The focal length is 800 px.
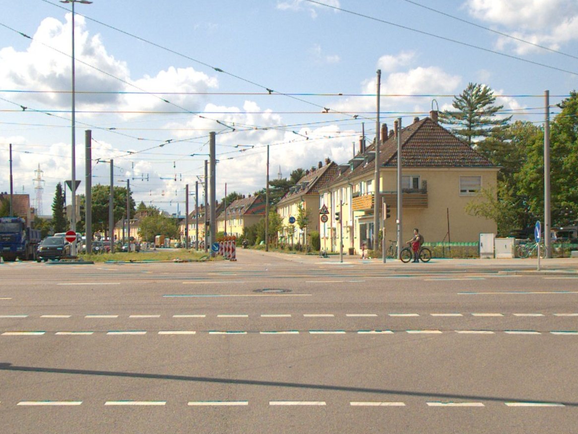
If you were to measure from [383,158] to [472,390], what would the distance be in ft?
181

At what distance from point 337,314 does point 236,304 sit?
83.6 inches

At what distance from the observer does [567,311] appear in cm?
1350

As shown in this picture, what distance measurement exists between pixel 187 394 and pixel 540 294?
1059cm

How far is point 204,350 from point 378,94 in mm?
46227

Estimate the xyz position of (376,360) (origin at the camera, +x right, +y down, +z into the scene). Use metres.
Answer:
(1.00, 1.55, 9.12)

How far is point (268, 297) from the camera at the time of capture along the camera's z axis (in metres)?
15.7

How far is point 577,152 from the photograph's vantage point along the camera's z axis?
43878mm

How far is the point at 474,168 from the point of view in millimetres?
60051

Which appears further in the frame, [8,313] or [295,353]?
[8,313]

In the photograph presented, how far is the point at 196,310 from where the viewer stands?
44.9 ft

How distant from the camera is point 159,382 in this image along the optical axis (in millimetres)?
7753

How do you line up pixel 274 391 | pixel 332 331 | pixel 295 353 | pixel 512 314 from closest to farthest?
pixel 274 391 < pixel 295 353 < pixel 332 331 < pixel 512 314

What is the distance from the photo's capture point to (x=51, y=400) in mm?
7053

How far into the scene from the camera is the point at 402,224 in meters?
59.4

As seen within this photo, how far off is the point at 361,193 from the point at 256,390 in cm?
6001

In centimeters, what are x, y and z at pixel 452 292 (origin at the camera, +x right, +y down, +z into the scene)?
(333, 148, 1633)

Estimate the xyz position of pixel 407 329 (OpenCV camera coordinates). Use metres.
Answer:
(1.71, 1.54, 11.48)

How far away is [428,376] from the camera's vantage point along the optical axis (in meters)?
8.28

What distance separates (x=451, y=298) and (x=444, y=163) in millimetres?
45515

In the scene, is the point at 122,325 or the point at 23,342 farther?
the point at 122,325

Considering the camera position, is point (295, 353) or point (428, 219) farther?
point (428, 219)

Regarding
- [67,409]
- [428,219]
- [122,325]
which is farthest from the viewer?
[428,219]
